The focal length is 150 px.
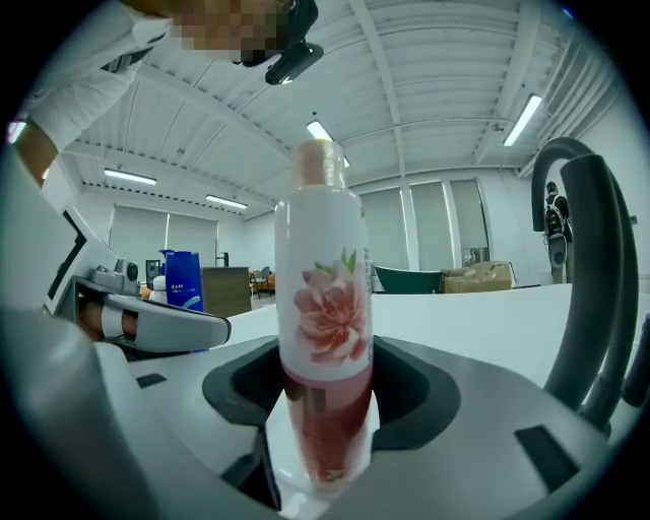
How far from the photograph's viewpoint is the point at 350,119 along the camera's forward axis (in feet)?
6.057

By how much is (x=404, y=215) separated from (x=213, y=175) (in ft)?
15.002

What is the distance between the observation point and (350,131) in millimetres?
2104

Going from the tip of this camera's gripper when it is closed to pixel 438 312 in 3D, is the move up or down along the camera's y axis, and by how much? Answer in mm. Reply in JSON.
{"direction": "down", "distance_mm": 129}

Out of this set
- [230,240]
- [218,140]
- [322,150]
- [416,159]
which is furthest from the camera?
[230,240]

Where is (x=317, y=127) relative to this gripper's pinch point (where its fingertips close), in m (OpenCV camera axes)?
(-0.120, -1.836, 1.567)

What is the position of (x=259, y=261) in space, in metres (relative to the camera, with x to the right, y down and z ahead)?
(-2.407, 0.048, 5.208)

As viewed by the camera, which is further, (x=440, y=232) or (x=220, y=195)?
(x=220, y=195)

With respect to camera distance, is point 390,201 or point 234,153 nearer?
point 234,153

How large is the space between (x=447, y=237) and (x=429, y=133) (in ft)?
7.092

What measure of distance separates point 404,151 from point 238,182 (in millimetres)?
3916

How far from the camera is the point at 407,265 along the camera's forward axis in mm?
3349

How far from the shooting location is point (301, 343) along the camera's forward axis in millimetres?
56

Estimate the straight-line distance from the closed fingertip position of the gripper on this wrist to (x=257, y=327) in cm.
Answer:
44.9

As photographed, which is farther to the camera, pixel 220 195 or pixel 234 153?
pixel 220 195

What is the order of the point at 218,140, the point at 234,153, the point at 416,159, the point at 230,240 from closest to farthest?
the point at 218,140 → the point at 234,153 → the point at 416,159 → the point at 230,240

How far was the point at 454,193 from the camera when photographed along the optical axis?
2.728m

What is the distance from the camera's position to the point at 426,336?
1.042 feet

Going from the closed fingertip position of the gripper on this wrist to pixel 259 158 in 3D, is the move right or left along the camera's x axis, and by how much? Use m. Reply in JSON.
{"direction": "left", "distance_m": 1.351}

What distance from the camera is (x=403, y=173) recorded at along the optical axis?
2963 millimetres

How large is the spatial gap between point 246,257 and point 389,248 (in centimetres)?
505.4

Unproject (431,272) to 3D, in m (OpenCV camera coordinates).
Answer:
(1.877, 0.226, 2.445)

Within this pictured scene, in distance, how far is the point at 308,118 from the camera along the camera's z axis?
5.918ft

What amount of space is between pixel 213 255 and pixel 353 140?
5.598 m

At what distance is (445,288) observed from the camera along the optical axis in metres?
2.047

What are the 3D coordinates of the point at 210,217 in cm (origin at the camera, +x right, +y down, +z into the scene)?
(-409.9, -149.7, 455.0)

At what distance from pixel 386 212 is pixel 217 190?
4258 millimetres
